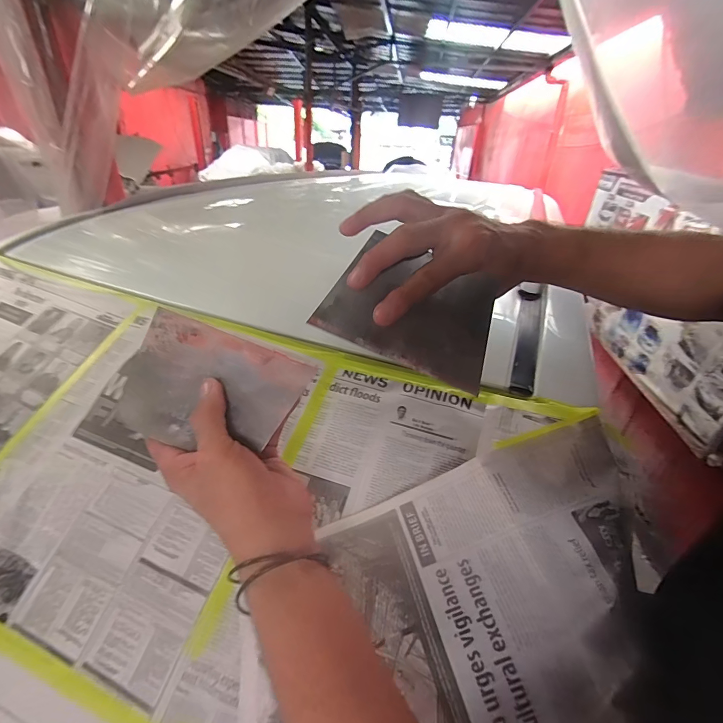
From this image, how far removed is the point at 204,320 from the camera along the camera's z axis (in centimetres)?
57.8

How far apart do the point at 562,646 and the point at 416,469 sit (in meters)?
0.197

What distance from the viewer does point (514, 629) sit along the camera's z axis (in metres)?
0.308

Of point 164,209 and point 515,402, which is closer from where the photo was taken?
point 515,402

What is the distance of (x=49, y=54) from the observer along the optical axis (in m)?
1.211

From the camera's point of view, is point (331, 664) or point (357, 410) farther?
point (357, 410)

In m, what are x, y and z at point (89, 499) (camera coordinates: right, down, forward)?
(-0.325, 0.165, 0.451)

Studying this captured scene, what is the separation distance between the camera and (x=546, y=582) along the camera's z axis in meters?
0.323

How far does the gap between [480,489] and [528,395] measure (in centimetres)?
15.7

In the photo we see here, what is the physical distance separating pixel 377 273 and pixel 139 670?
1.435 feet

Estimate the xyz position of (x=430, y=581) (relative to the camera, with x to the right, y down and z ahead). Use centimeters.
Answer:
(6.4, 20.4, 35.0)

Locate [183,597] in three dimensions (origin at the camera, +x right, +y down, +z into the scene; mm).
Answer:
(-183, 244, 390)

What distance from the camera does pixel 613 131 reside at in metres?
1.243

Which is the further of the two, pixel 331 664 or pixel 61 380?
pixel 61 380

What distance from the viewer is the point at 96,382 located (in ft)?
1.790

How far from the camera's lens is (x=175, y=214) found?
1190 mm

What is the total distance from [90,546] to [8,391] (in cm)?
29.7

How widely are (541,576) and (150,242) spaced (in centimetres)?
121.6

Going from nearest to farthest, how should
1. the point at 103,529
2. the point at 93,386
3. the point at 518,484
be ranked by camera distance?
the point at 518,484
the point at 103,529
the point at 93,386

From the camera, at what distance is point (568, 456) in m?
0.385

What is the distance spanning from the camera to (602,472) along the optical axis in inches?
14.87

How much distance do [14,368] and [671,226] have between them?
237.2 centimetres

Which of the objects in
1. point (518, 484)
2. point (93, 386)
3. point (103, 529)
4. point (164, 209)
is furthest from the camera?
point (164, 209)
